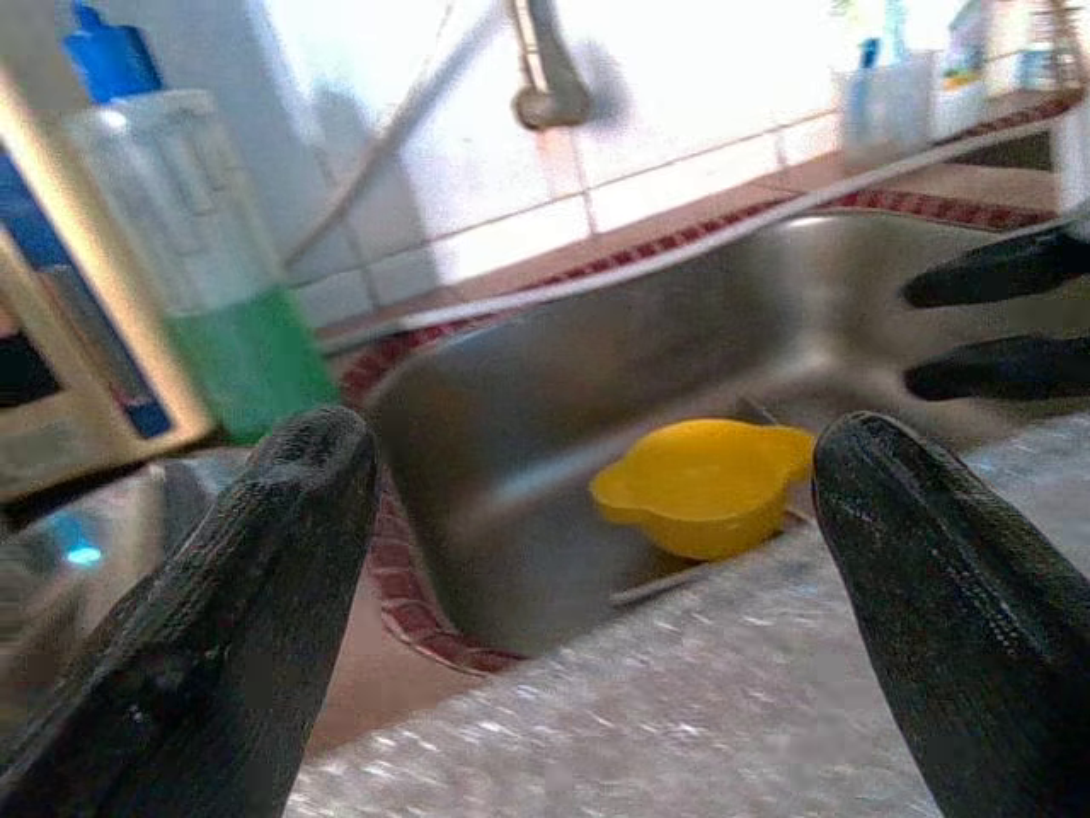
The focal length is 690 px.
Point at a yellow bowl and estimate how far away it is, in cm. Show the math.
Position in the image: (702, 484)
Edges: (597, 476), (783, 498)
Size in the image = √((783 - 597)² + (498 - 476)²) = 187 px
Actual size ≈ 11.4 cm
Depth = focal length · actual size / size in the image = 690 · 11.4 / 187 = 42.1 cm
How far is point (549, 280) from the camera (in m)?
0.490
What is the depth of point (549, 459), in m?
0.503
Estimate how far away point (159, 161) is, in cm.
29.0
